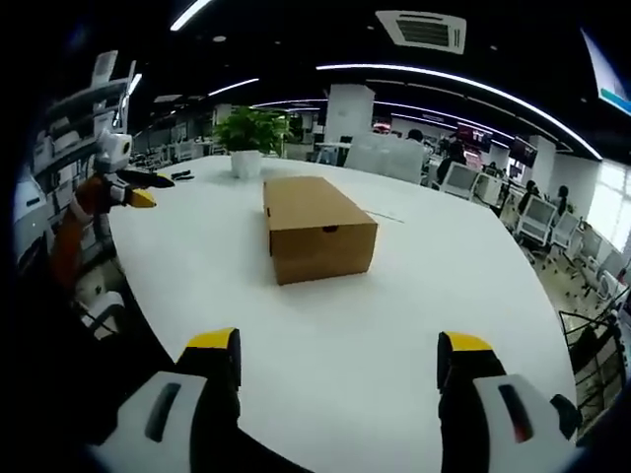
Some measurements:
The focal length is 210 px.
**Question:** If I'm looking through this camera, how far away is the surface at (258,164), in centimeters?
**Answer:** 85.8 cm

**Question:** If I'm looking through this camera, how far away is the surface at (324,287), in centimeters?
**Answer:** 31.3 cm

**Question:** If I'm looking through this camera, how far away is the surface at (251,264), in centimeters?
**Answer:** 34.1 cm

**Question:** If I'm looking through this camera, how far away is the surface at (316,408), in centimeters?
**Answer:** 15.3 cm

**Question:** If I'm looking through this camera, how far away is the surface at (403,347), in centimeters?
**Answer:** 22.5 cm

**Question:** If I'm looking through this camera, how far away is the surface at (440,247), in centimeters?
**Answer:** 45.6 cm

